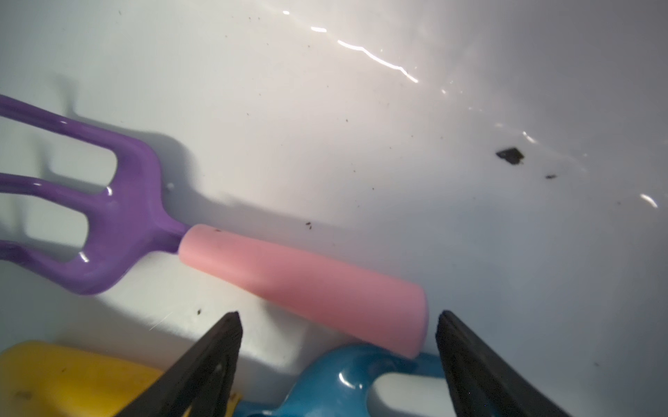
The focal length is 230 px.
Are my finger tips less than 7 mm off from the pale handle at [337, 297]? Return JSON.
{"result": false}

